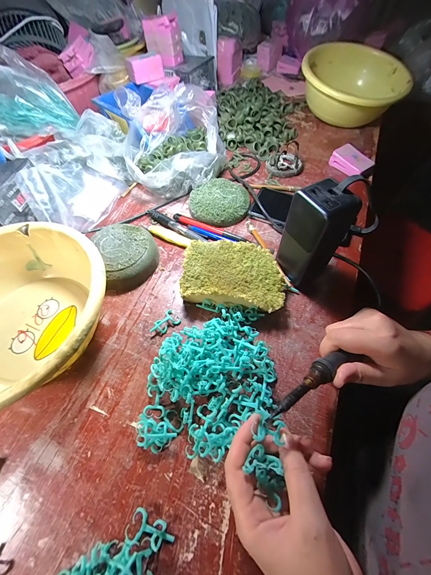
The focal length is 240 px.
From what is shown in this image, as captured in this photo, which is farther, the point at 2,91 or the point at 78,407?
the point at 2,91

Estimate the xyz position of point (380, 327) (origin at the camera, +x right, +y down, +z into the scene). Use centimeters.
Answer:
(16.5, 4.0, 24.3)

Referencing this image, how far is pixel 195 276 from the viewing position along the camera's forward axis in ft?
1.035

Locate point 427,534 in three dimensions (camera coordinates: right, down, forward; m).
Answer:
(0.144, 0.167, 0.164)

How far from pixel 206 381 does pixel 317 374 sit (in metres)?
0.113

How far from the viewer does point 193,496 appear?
231 millimetres

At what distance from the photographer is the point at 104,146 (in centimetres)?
42.9

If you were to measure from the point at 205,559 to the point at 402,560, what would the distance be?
0.493 feet

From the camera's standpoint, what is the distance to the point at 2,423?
268 mm

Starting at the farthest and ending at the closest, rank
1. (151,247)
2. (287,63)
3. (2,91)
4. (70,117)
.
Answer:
(287,63)
(70,117)
(2,91)
(151,247)

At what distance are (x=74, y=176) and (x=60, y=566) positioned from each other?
51.6cm

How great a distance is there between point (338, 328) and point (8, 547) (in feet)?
1.217

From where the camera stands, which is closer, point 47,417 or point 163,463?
point 163,463

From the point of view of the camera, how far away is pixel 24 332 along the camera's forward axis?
1.050ft

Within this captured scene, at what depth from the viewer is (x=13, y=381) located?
290mm

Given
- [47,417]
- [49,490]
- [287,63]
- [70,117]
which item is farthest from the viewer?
[287,63]

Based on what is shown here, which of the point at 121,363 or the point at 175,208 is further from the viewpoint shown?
the point at 175,208

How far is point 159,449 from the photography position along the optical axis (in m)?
0.248

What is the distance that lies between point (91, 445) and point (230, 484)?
154mm

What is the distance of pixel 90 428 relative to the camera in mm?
263

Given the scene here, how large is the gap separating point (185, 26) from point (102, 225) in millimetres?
679

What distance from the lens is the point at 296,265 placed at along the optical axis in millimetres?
333

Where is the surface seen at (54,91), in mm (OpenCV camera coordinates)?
(-311, -379, 470)
